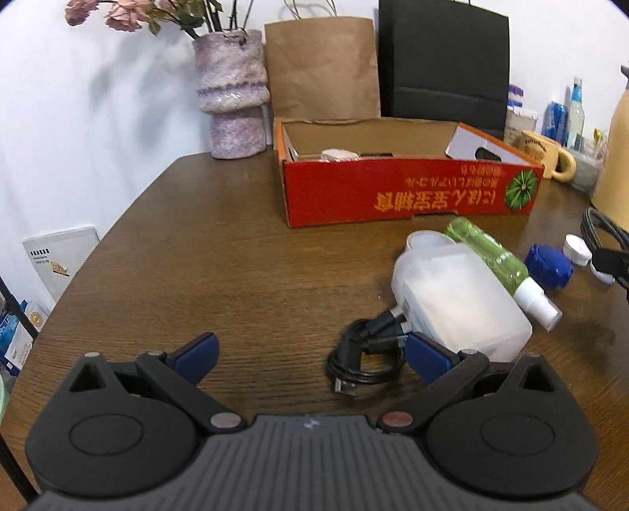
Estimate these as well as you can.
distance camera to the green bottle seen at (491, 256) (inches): 7.9
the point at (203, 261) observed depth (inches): 10.1
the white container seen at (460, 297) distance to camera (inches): 6.2
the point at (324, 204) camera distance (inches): 11.0
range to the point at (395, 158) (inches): 10.0
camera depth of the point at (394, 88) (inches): 17.1
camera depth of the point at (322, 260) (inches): 9.9
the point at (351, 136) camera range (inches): 17.9
